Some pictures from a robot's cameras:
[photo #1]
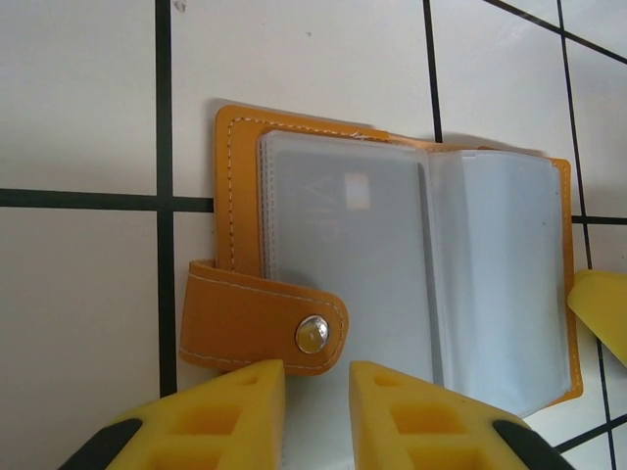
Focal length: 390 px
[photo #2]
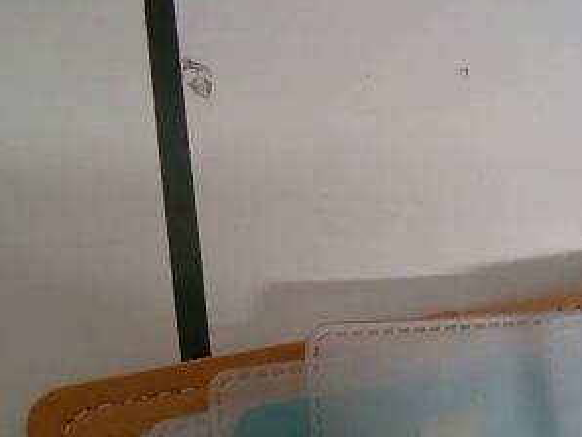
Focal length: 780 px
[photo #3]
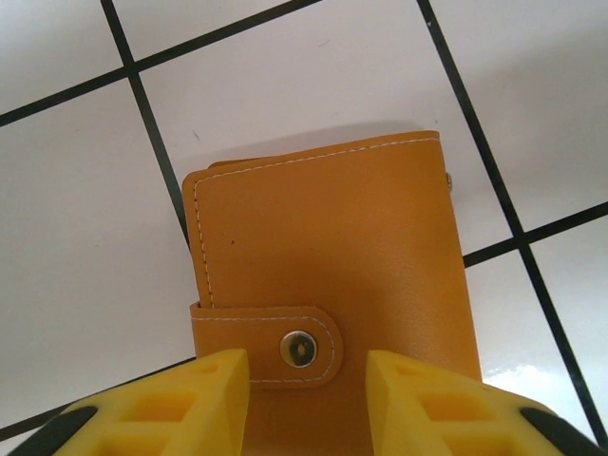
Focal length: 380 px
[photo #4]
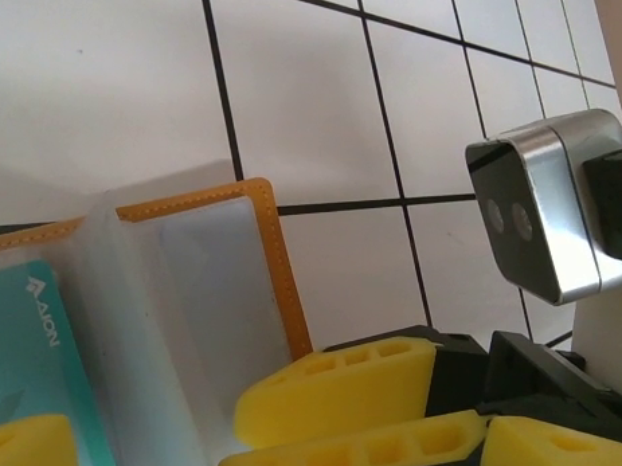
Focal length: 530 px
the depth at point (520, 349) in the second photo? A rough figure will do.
About 0.10 m
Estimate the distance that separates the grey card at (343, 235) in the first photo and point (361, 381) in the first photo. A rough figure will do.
About 0.04 m
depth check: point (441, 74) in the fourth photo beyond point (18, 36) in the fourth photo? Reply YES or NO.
YES
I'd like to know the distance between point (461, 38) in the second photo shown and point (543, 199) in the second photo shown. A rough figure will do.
About 0.03 m
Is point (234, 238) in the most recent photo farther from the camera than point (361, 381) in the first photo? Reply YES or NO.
YES
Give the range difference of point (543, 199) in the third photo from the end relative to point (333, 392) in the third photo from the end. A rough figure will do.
About 0.02 m
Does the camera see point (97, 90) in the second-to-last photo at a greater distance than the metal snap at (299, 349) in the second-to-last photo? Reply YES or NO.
YES
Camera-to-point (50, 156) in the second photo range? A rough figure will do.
About 0.10 m
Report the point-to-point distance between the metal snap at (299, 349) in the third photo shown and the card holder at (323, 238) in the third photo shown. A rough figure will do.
About 0.03 m
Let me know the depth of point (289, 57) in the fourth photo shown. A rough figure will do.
About 0.24 m
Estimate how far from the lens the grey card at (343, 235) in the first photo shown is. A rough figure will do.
About 0.11 m
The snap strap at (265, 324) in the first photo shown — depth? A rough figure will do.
About 0.09 m
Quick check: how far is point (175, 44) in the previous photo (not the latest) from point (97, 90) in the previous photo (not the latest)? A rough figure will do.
About 0.03 m
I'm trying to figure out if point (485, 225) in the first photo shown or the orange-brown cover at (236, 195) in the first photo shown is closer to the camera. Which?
The orange-brown cover at (236, 195) in the first photo shown
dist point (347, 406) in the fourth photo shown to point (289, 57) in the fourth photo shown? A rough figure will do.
About 0.15 m
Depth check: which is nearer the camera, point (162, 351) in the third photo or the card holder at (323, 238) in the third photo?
The card holder at (323, 238) in the third photo
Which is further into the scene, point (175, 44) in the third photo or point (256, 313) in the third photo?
Point (175, 44) in the third photo
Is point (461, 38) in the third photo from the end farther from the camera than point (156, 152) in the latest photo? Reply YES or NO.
NO
